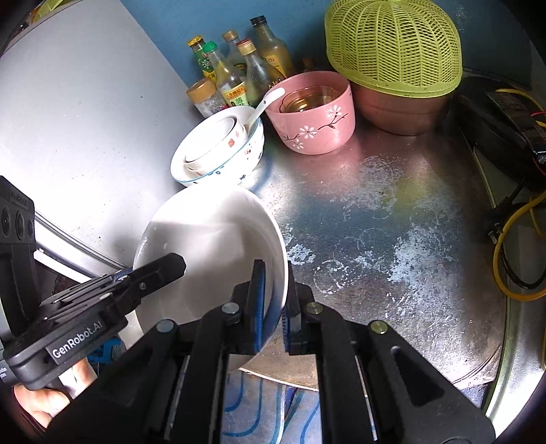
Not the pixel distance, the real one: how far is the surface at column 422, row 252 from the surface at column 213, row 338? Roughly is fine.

26 centimetres

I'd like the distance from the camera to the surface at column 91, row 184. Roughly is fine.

28 centimetres

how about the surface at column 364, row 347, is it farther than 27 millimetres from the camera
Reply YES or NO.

YES

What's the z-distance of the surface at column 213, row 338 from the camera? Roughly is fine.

6 centimetres

